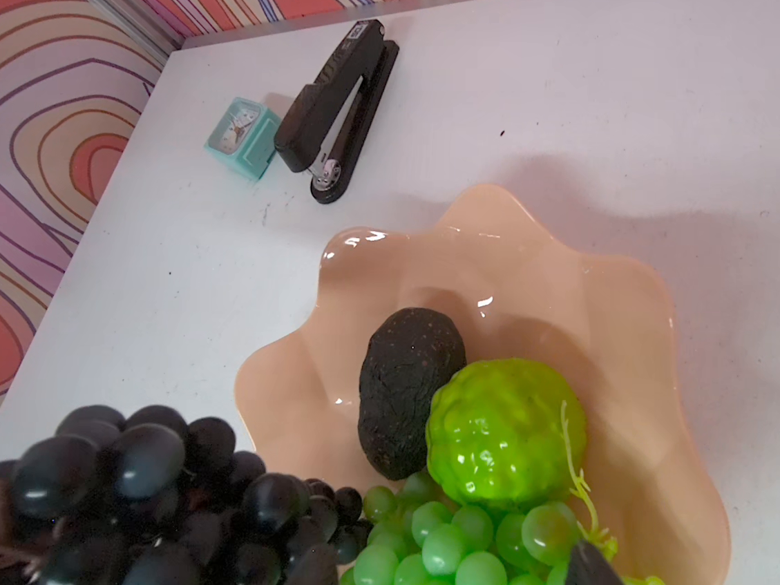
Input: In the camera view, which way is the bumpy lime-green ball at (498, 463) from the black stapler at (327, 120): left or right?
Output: right
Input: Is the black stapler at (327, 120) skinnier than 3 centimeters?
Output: nope
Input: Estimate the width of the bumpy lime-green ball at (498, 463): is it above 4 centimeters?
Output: yep
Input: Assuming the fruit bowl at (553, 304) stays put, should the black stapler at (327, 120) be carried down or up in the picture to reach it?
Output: down
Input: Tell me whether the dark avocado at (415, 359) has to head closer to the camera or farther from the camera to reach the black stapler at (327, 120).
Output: farther
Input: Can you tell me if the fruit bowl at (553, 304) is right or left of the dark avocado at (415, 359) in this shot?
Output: right
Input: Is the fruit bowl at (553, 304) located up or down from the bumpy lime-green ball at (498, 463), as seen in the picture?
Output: up
